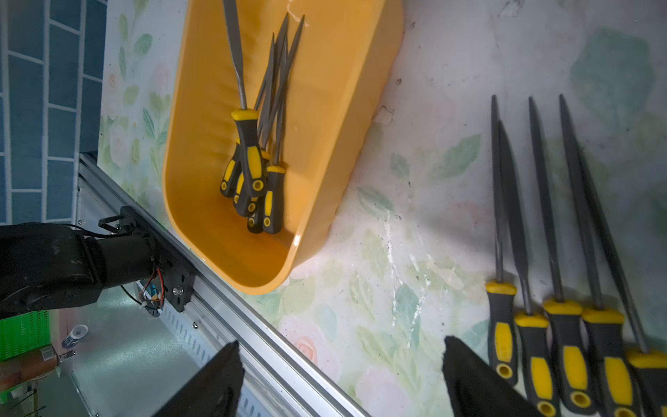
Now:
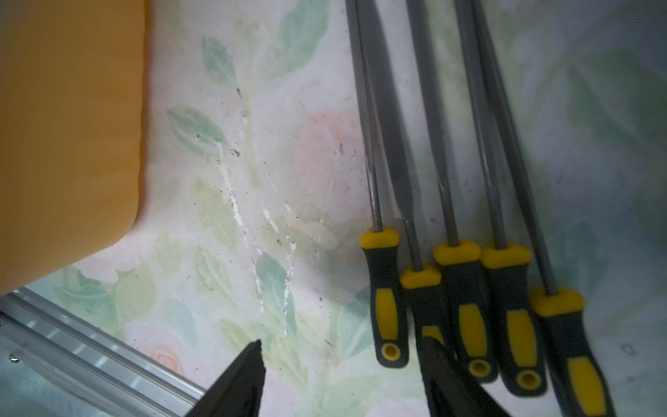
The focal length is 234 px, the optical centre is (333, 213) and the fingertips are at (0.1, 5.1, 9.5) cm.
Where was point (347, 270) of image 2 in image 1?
[468, 306]
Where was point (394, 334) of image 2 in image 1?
[508, 358]
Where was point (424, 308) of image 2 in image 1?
[533, 343]
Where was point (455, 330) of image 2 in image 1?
[560, 364]
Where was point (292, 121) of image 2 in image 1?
[443, 205]
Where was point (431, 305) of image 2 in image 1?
[539, 341]
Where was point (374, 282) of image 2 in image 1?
[494, 317]
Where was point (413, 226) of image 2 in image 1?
[527, 283]
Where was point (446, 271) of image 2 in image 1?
[553, 319]
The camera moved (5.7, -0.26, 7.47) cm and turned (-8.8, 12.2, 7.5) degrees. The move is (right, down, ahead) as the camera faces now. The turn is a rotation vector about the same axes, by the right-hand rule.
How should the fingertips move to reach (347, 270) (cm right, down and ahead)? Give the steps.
Match in image 1: (468, 306)
Lens distortion: small
Corrected for the turn = (468, 306) rotated by (8.8, -12.2, -7.5) degrees = (411, 247)
Disparity in x = 411 - 347 = 64 px
Pixels from centre = 411 - 333 = 78 px
Depth = (focal length × move right - pixels from centre × move ahead) / disparity = (234 × 5.7 - 78 × 7.47) / 64 = (1333.8 - 582.66) / 64 = 751.14 / 64 = 11.7 cm
Right of the camera = (x - centre x) × depth / focal length = (347 - 333) × 11.7 / 234 = 0.7 cm
Down from the camera = (y - centre y) × depth / focal length = (270 - 213) × 11.7 / 234 = 2.9 cm
Offset = (right, down, depth) - fingertips = (0.7, 2.9, 11.7) - (0.1, 5.1, 9.5) = (0.6, -2.2, 2.2) cm
Between the fingers? no
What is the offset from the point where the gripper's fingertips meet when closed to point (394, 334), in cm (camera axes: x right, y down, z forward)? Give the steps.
Match in image 1: (508, 358)
Lens distortion: small, but non-square pixels can throw off triangulation
Estimated depth ≈ 10.3 cm
Right of the camera ≈ 2.7 cm
Down from the camera ≈ 5.0 cm
Offset = (right, down, depth) - fingertips = (2.7, 5.0, 10.3) - (0.1, 5.1, 9.5) = (2.6, -0.1, 0.8) cm
Between the fingers? maybe
